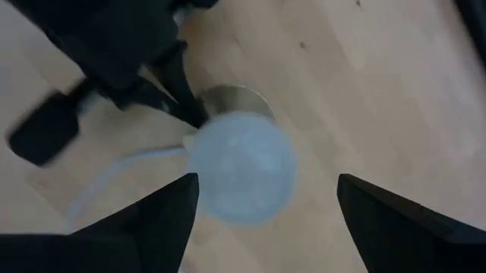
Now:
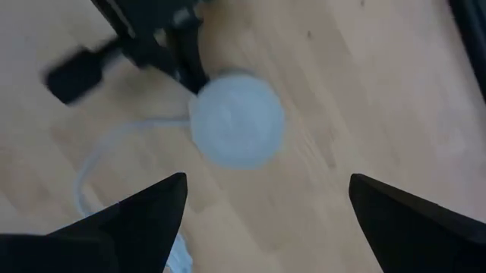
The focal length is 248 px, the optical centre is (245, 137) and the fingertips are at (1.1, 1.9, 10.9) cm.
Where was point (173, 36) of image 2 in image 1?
[157, 65]
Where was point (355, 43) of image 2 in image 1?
[352, 49]
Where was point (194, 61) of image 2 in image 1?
[180, 88]
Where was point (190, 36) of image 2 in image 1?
[175, 63]
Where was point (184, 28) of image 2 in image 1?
[166, 55]
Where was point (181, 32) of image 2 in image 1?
[164, 60]
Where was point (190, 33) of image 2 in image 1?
[174, 60]
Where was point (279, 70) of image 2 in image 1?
[272, 85]
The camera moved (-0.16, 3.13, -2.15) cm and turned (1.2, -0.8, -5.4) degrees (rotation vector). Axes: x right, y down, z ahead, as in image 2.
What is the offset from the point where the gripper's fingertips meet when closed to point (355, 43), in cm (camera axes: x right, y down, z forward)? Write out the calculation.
Match in image 1: (352, 49)
Lens distortion: small
Without the rotation = (352, 49) rotated by (-1.2, 0.8, 5.4) degrees = (363, 65)
Shift in y = 65 − 43 = 22 px
Pixels from centre = 65 − 137 = -72 px
Depth = (focal length × move down − pixels from centre × move ahead) ÷ shift = (248 × 3.13 − (-72) × (-2.15)) ÷ 22 = (776.24 − 154.8) ÷ 22 = 621.44 ÷ 22 = 28.2 cm
Right of the camera ≈ 12.7 cm
Down from the camera ≈ -10.9 cm
Offset = (right, down, depth) − fingertips = (12.7, -10.9, 28.2) − (1.1, 1.9, 10.9) = (11.6, -12.8, 17.3) cm
If I closed now, would that point be between the fingertips? no
